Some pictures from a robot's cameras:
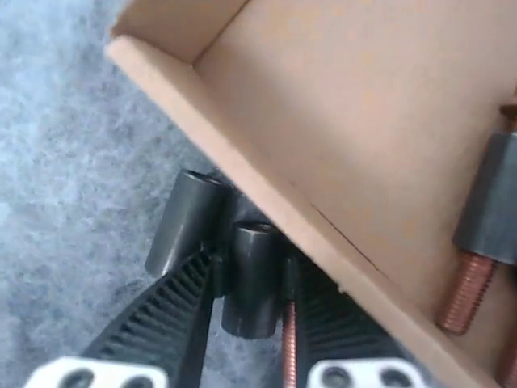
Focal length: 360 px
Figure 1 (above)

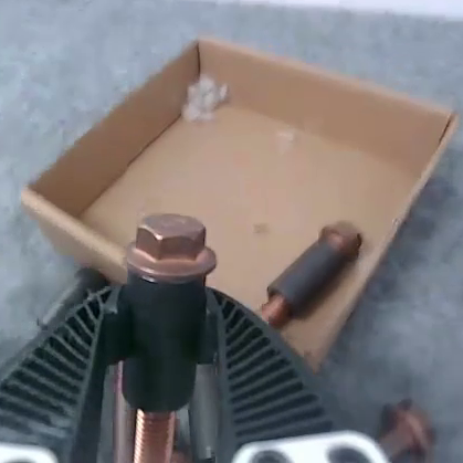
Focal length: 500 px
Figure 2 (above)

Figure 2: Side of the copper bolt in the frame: right.
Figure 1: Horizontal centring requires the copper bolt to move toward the left.
